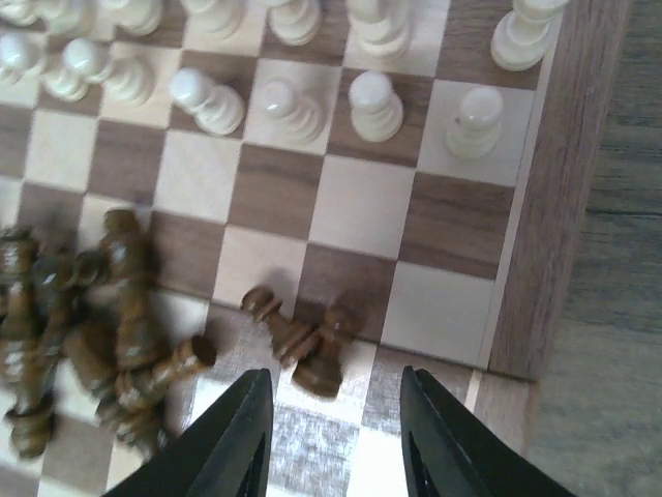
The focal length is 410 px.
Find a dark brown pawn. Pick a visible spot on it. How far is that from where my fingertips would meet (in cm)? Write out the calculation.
Where the fingertips would meet: pixel (335, 394), depth ≈ 9.5 cm
Dark brown pawn: pixel (295, 339), depth ≈ 12.4 cm
Ahead = object depth − fingertip depth = 12.4 − 9.5 = 2.9 cm
Right of the fingertips ≈ -1.2 cm
Down from the fingertips ≈ -0.7 cm
Total distance = √(ahead² + right² + down²) = √(2.9² + (-1.2)² + (-0.7)²) = 3.2 cm
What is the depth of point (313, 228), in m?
0.137
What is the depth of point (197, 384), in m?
0.147
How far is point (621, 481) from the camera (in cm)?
14.1
